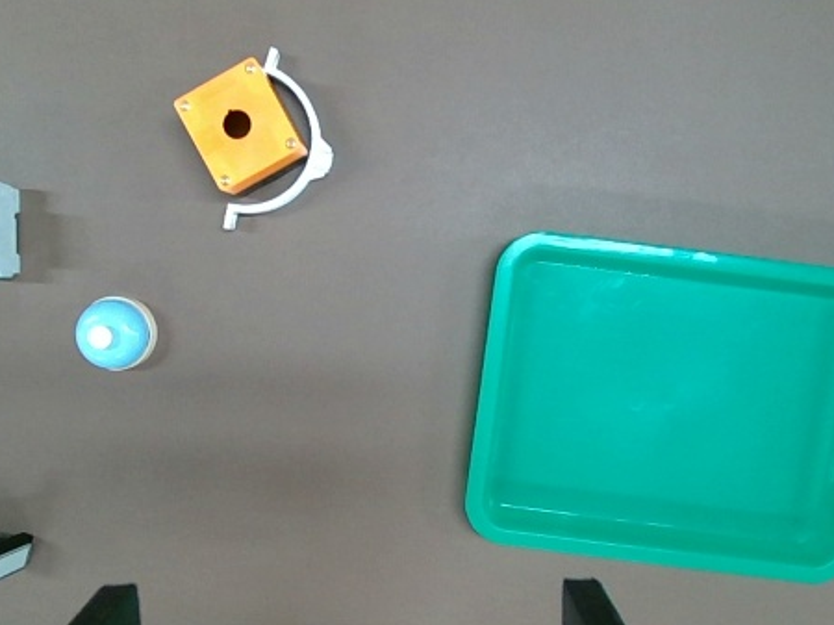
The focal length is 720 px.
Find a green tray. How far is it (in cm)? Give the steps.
Position in the image: (681, 405)
Edge pixels: (665, 562), (703, 253)
Apparent span = √((703 - 665)² + (562 - 253)²) = 311 px
Real span ≈ 25.8 cm
Distance = focal length · real span / apparent span = 720 · 25.8 / 311 = 59.7 cm
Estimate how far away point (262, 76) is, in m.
0.538
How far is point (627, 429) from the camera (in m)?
0.615
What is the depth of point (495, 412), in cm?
59.1
